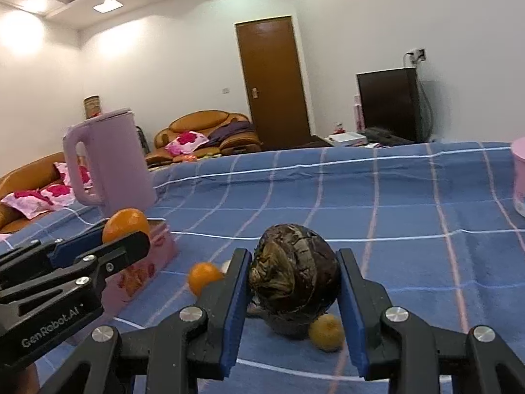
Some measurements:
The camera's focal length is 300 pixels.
Where would the blue cloth located at (463,271) land, top or bottom, once the image is given a quarter-turn counterclockwise?
top
Reading the picture as a north-up map, is the small round yellow-brown fruit located at (326,333) further south than the dark wrinkled fruit located at (293,271)?
yes
Viewed in portrait after a clockwise quarter-turn, does the blue cloth located at (463,271) lie toward the top or bottom?
bottom
